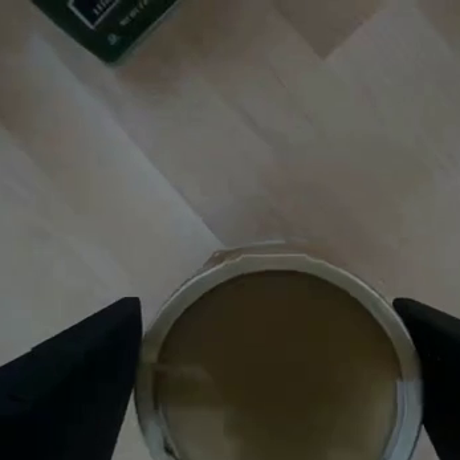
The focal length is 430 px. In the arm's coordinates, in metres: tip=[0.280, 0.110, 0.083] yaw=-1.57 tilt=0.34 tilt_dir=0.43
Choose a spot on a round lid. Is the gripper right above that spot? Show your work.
Round lid: at (279, 351)
Going straight down, the gripper lands at: (267, 313)
Offset right in the image ≈ 0.003 m
Offset up in the image ≈ -0.003 m
Image right, in the arm's axes = (cos(yaw), sin(yaw)) = (cos(-1.57), sin(-1.57)) = (0.001, -1.000)
Image up, in the arm's axes = (-sin(yaw), cos(yaw)) = (1.000, 0.001)
Move = offset right · image right + offset up · image up = 0.003 · (0.001, -1.000) + (-0.003) · (1.000, 0.001) = (-0.003, -0.003) m
Target = tip + move = (0.280, 0.110) + (-0.003, -0.003) = (0.277, 0.107) m
Distance to move = √((-0.003)² + (-0.003)²) = 0.004 m
Lined up (within 0.02 m)? 0.004 < 0.02, so yes
